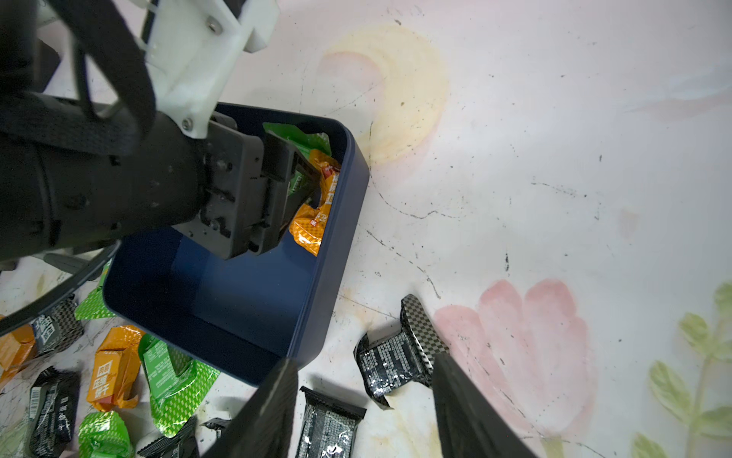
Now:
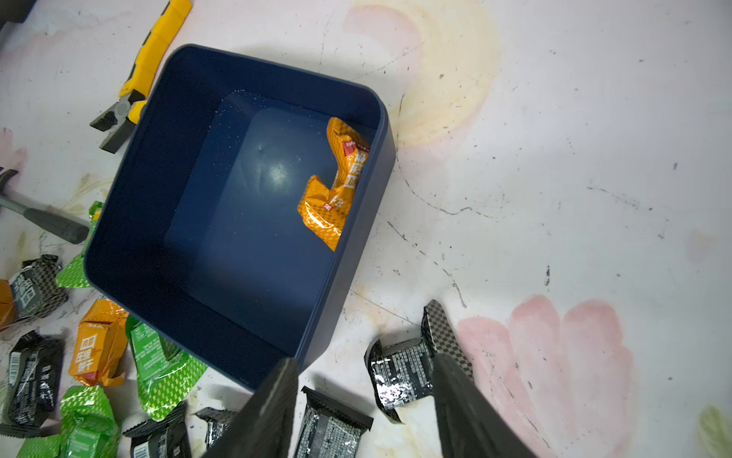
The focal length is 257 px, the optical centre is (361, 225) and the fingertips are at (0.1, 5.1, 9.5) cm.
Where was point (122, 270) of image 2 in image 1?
[136, 297]
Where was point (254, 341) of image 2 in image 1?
[254, 349]
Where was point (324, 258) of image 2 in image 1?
[314, 270]
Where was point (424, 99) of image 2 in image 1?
[390, 124]
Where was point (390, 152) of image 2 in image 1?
[362, 170]
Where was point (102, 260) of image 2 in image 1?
[119, 288]
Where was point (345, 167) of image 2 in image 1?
[325, 188]
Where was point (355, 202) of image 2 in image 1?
[331, 214]
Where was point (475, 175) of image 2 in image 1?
[437, 183]
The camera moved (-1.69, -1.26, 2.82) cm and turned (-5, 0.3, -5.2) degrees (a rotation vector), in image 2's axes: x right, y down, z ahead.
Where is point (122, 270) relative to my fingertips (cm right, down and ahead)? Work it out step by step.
Same point in image 1: (136, 297)
Lens distortion: small, but non-square pixels can throw off triangulation
Estimated depth ≈ 21.1 cm
Right of the camera ≈ -19.7 cm
Down from the camera ≈ 3.5 cm
From the fingertips = (right, down, depth) - fingertips = (-19.7, 3.5, 21.1) - (0.1, 5.1, 9.5) = (-19.8, -1.6, 11.6) cm
Is that point where the fingertips would close? no
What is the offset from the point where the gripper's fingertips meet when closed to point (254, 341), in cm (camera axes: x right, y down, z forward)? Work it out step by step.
Same point in image 1: (254, 349)
Lens distortion: small
Corrected for the turn = (254, 349) rotated by (5, -0.3, 5.2) degrees = (247, 313)
Disparity in y = 313 - 341 = -28 px
Pixels from centre = 313 - 225 = 88 px
Depth = (focal length * move down - pixels from centre * move ahead) / disparity = (257 * (-1.26) - 88 * 2.82) / (-28) = (-323.82 - 248.16) / (-28) = -571.98 / (-28) = 20.4 cm
Right of the camera ≈ -8.6 cm
Down from the camera ≈ 8.6 cm
From the fingertips = (right, down, depth) - fingertips = (-8.6, 8.6, 20.4) - (0.1, 5.1, 9.5) = (-8.7, 3.5, 10.9) cm
Is that point where the fingertips would close? no
